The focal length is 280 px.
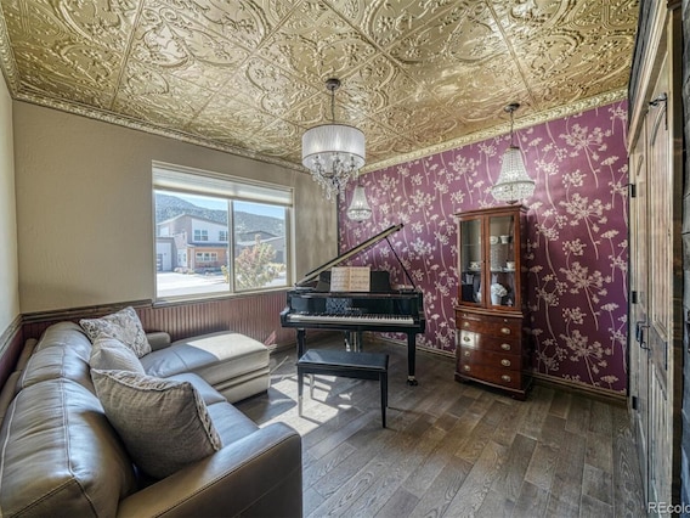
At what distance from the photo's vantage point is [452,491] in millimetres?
1684

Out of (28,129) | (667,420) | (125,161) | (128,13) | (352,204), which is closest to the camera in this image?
(667,420)

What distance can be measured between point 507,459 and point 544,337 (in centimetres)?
148

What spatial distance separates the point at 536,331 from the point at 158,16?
3973 millimetres

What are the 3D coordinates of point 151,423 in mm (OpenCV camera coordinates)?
(-693, 588, 996)

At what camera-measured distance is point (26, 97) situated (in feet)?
7.44

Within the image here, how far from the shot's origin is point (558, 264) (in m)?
2.86

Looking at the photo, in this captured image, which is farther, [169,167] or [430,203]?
[430,203]

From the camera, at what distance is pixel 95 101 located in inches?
97.2

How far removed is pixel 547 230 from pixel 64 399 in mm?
3712

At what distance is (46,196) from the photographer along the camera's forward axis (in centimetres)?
238

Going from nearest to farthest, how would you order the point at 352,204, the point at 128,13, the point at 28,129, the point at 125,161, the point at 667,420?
the point at 667,420 < the point at 128,13 < the point at 28,129 < the point at 125,161 < the point at 352,204

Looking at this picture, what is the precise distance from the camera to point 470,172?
343cm

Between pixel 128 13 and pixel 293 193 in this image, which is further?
pixel 293 193

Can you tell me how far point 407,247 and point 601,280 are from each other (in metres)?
2.05

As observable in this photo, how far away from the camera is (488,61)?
2086 mm

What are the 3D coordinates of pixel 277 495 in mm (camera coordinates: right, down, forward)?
(-263, 915, 1093)

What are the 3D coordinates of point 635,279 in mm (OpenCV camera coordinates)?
(2099, 145, 2110)

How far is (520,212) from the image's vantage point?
9.21ft

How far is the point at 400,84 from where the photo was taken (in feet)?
7.69

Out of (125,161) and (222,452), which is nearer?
(222,452)

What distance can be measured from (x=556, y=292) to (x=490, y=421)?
1.45 meters

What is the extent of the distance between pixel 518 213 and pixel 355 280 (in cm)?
174
